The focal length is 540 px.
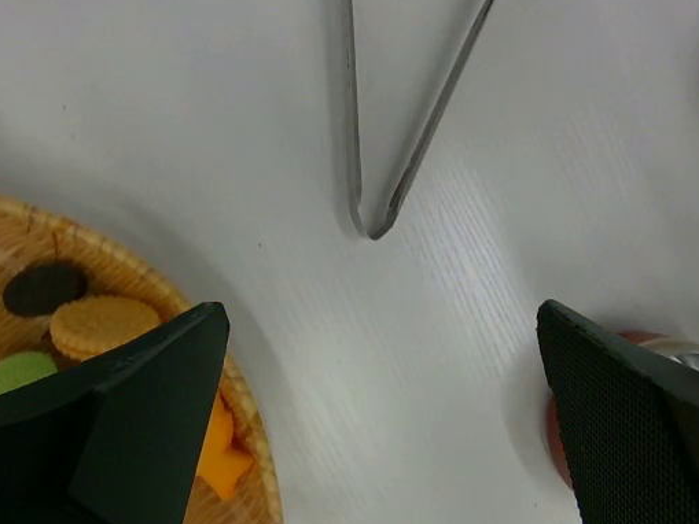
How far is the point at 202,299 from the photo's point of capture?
299mm

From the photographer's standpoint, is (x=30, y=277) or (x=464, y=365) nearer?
(x=30, y=277)

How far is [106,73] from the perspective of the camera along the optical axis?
11.21 inches

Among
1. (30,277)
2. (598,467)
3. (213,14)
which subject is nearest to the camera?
(598,467)

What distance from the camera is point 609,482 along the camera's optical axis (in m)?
0.101

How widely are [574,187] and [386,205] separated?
0.121 m

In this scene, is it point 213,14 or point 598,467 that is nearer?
point 598,467

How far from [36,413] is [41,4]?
0.912ft

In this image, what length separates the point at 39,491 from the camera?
0.244 feet

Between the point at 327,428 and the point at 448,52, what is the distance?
0.758 feet

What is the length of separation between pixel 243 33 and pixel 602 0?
221 millimetres

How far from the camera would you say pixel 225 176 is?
0.973 ft

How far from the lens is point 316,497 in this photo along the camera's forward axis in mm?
315

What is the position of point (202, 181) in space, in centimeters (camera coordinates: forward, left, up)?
(29.5, 8.0, 4.4)

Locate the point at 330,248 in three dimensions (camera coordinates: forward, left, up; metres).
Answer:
(0.307, 0.011, 0.008)

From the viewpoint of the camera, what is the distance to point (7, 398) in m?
0.088

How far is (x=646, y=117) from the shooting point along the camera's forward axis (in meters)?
0.330

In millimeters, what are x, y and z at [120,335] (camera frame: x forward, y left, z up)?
(250, 105, -33)

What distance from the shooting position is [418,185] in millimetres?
312

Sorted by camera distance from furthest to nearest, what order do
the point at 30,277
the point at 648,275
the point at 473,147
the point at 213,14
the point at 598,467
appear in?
1. the point at 648,275
2. the point at 473,147
3. the point at 213,14
4. the point at 30,277
5. the point at 598,467

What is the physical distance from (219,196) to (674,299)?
0.295 m

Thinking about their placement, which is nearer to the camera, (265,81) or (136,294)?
(136,294)

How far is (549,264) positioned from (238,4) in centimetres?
23.6
